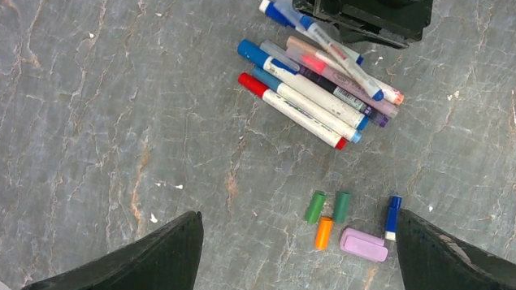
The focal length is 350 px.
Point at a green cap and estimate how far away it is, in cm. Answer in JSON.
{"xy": [314, 210], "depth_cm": 34.6}
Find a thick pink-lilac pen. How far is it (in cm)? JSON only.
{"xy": [297, 54], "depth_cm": 33.2}
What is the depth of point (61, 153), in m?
0.386
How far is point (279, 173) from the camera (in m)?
0.357
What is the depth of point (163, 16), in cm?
35.7
